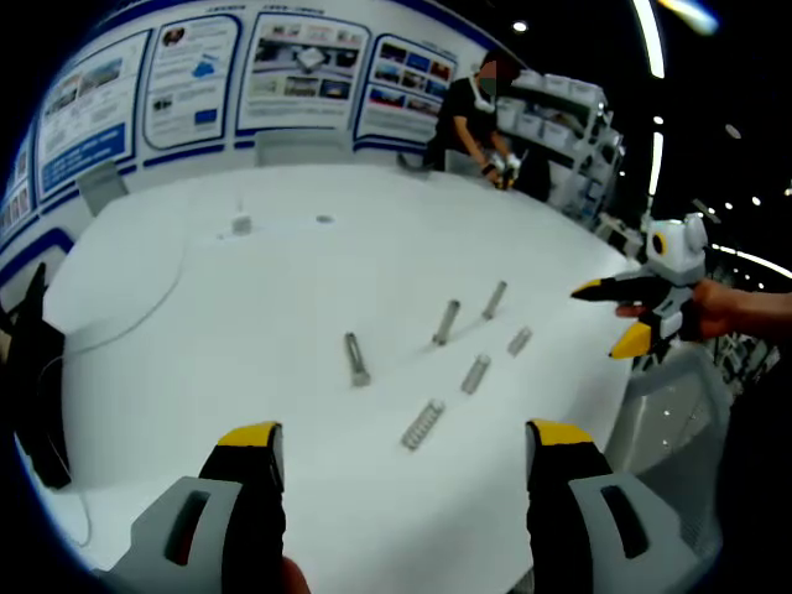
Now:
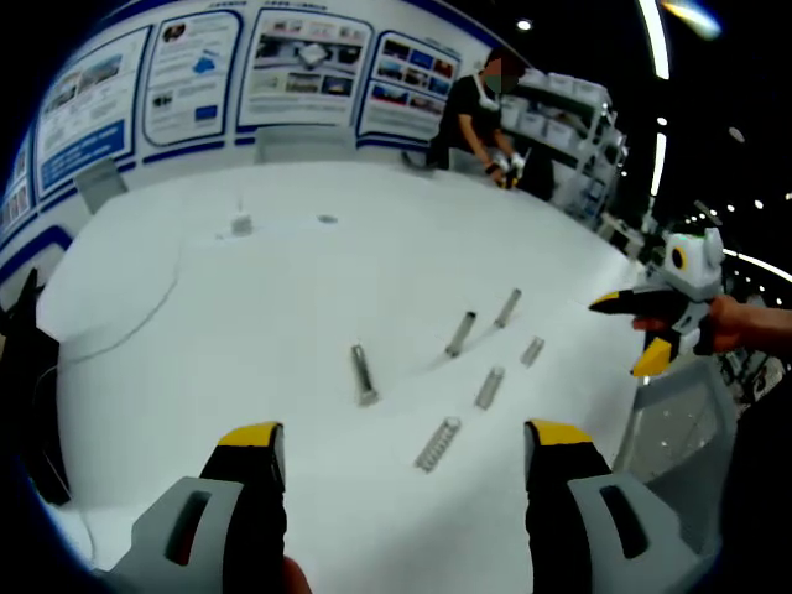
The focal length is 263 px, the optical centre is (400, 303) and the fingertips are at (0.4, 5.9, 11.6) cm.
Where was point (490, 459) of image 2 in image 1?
[475, 442]
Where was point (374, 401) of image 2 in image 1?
[366, 383]
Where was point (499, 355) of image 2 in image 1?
[486, 345]
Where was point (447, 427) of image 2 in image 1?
[431, 409]
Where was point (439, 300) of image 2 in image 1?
[429, 293]
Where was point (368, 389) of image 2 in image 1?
[360, 371]
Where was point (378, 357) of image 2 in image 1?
[370, 343]
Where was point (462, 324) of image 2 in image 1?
[447, 313]
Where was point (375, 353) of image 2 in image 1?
[367, 340]
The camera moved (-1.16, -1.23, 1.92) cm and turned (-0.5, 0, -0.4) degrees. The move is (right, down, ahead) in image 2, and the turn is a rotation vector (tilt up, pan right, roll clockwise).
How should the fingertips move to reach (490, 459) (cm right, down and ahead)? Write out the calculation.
Match in image 1: (475, 442)
Lens distortion: too large to triangulate
Depth by eye ≈ 19.2 cm
Right of the camera ≈ 7.9 cm
Down from the camera ≈ 13.8 cm
Offset = (right, down, depth) - fingertips = (7.9, 13.8, 19.2) - (0.4, 5.9, 11.6) = (7.5, 7.9, 7.6) cm
Between the fingers? no
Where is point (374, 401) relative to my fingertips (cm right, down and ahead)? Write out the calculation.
Match in image 1: (366, 383)
Lens distortion: small
With the camera's turn undone = (366, 383) rotated by (0.5, 0, 0.4) degrees = (366, 380)
Parallax in y = 380 - 401 = -21 px
Pixels from centre = 380 - 303 = 77 px
Depth = (focal length × move down - pixels from centre × move ahead) / parallax = (263 × (-1.23) - 77 × 1.92) / (-21) = (-323.49 - 147.84) / (-21) = -471.33 / (-21) = 22.4 cm
Right of the camera ≈ -2.3 cm
Down from the camera ≈ 8.8 cm
Offset = (right, down, depth) - fingertips = (-2.3, 8.8, 22.4) - (0.4, 5.9, 11.6) = (-2.7, 2.9, 10.8) cm
Between the fingers? no
